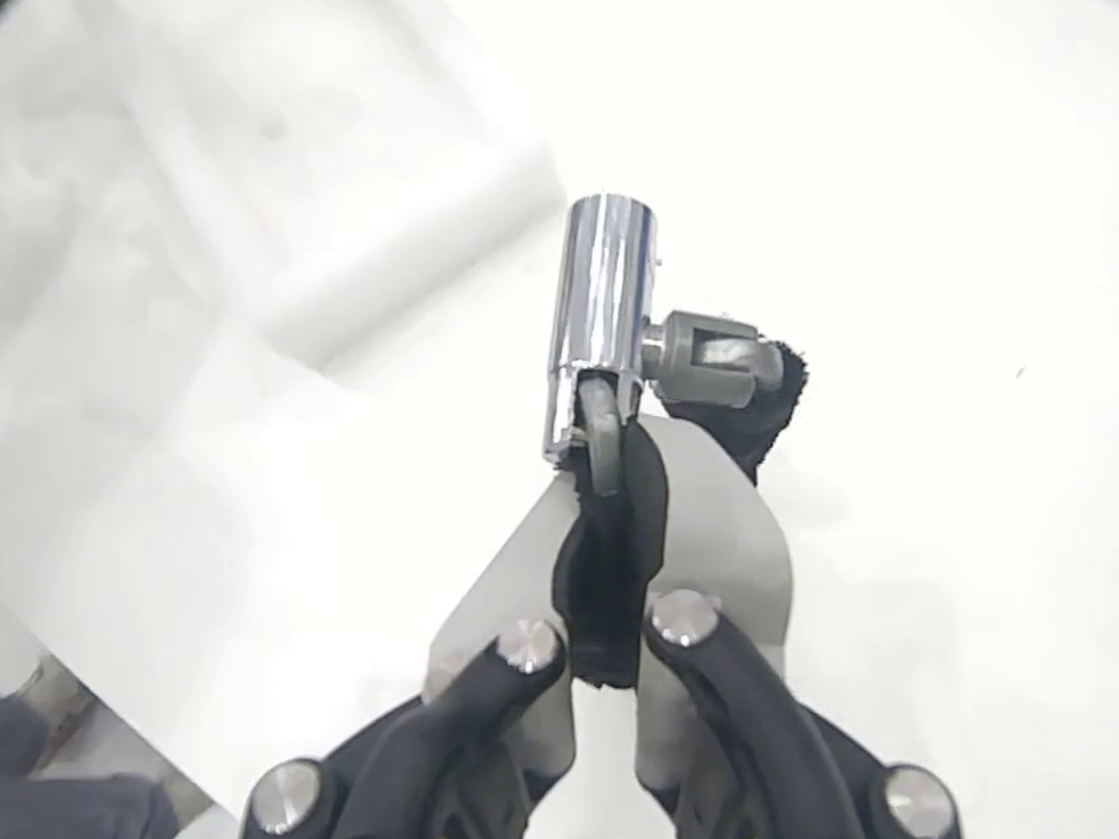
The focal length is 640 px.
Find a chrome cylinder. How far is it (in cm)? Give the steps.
Position in the image: (606, 275)
Edges: (554, 324), (642, 335)
Apparent span = √((642 − 554)² + (335 − 324)²) = 89 px
True span ≈ 1.7 cm
Distance from the camera = focal length × true span ÷ apparent span = 640 × 1.7 ÷ 89 = 12.2 cm
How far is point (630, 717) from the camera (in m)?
0.283
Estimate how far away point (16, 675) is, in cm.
107.0
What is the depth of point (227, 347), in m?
0.328
